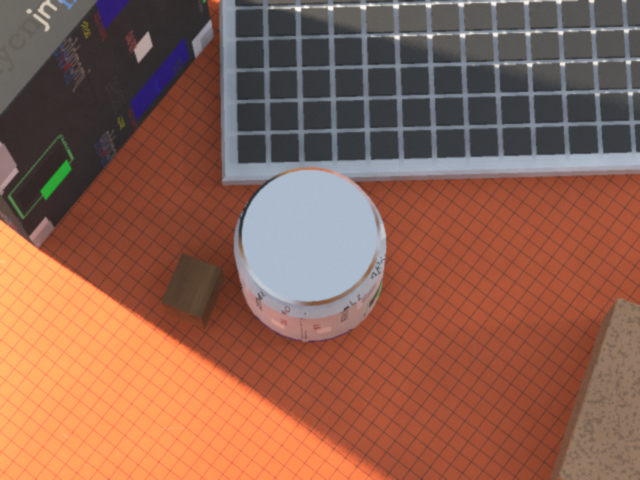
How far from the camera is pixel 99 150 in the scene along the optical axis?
3.573 ft

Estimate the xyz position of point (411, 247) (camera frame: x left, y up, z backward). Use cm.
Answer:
(-5.2, -0.4, -110.9)

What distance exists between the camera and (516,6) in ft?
3.69

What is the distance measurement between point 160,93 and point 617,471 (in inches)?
13.35

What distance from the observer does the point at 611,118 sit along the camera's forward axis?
110.8 centimetres

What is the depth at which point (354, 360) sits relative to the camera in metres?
1.09

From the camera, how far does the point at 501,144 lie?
3.636 ft

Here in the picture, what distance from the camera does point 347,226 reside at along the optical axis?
1014 millimetres

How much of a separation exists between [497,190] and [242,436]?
20.4 centimetres

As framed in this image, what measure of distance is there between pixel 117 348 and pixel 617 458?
0.943ft

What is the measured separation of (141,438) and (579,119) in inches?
12.14

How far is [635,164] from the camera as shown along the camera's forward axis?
1.10m

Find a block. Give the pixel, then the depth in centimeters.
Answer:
[193,291], 107.0 centimeters

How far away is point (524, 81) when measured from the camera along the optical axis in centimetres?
111.4

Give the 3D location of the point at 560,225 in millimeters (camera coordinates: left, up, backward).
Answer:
(-138, 8, -1111)
